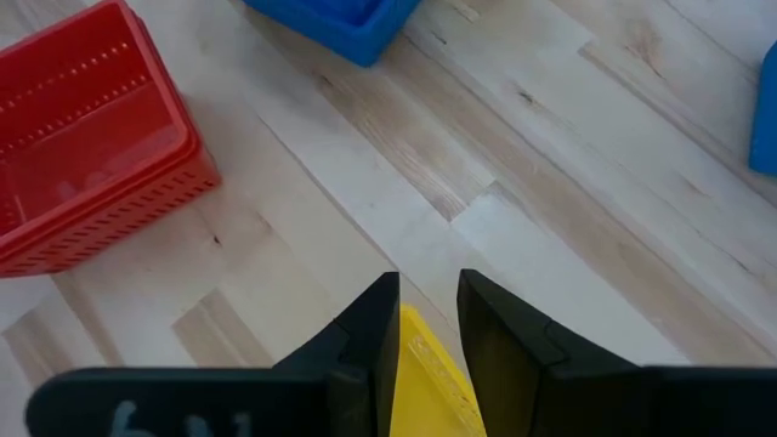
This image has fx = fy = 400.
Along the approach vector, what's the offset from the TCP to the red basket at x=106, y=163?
18.0cm in the pointing direction.
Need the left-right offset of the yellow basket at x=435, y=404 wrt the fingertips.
1.5cm to the right.
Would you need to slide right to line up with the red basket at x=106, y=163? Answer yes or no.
no
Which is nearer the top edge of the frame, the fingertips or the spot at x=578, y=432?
The fingertips are nearer the top of the frame than the spot at x=578, y=432.
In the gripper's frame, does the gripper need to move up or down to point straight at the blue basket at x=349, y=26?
Go up.
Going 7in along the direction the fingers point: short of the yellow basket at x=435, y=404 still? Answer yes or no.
no
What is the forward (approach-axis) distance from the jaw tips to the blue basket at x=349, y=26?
Approx. 18.9cm.
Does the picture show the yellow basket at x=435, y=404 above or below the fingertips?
In the picture, the yellow basket at x=435, y=404 is below the fingertips.
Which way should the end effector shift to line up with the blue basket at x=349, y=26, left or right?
My answer: left.
